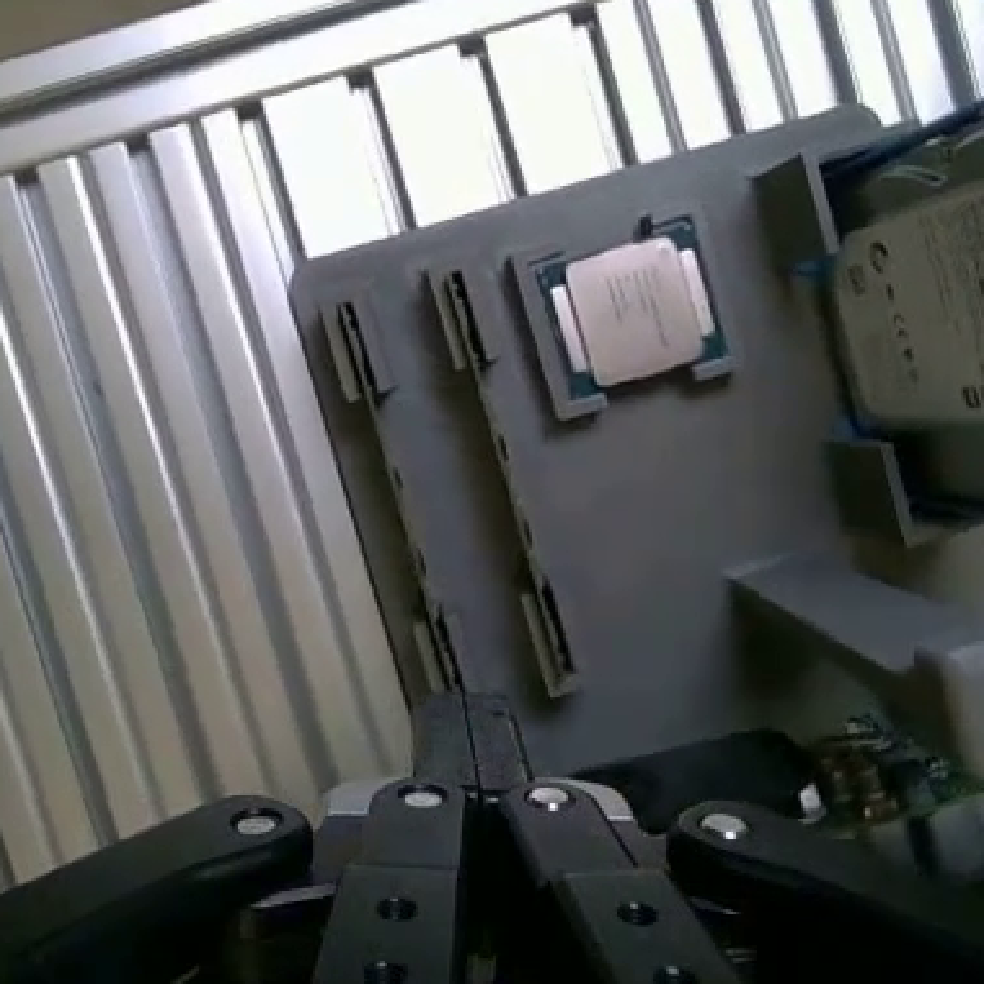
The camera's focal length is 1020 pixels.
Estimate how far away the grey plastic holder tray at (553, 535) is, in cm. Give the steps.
True size ≈ 16.9 cm
Edge pixels: (366, 540), (838, 405)
Size in pixels = √((838 - 366)² + (540 - 405)²) = 491 px
Depth = focal length × true size / size in pixels = 1020 × 16.9 / 491 = 35.1 cm
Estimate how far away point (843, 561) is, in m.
0.350
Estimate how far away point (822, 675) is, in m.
0.352
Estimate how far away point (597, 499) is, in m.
0.349
